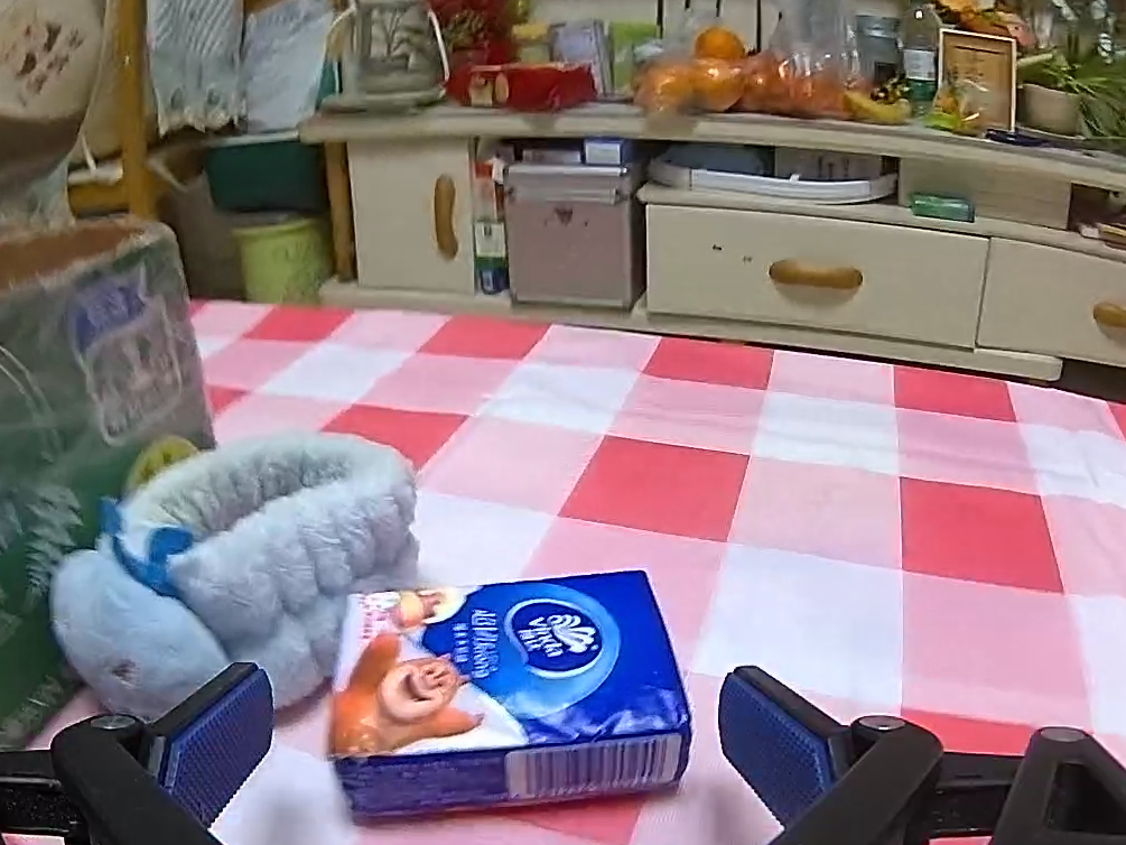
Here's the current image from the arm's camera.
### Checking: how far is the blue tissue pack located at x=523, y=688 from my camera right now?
0.158 m or so.

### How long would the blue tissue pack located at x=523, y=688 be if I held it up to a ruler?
About 0.068 m.

